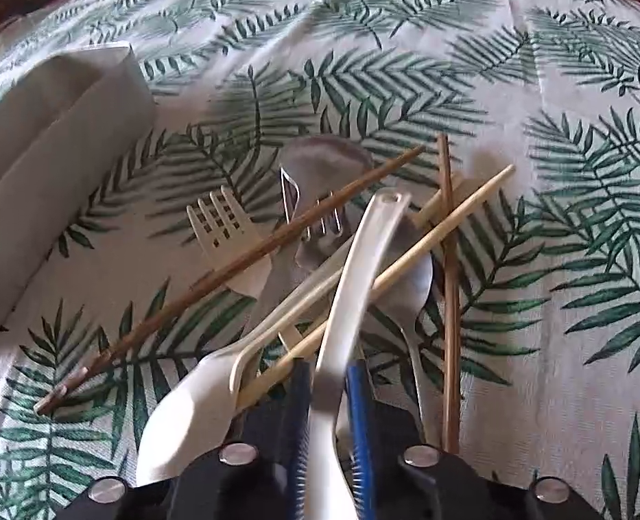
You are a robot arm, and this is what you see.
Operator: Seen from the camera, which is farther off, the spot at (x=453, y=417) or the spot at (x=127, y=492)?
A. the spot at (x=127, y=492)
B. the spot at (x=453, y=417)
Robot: B
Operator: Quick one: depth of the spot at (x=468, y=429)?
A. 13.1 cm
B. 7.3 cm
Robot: A
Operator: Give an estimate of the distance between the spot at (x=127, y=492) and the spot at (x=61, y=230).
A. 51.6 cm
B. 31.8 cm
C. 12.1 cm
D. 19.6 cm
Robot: D
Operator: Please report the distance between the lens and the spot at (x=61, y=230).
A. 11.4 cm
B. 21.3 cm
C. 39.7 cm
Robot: B
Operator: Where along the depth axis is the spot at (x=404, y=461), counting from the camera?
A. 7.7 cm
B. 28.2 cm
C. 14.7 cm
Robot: A
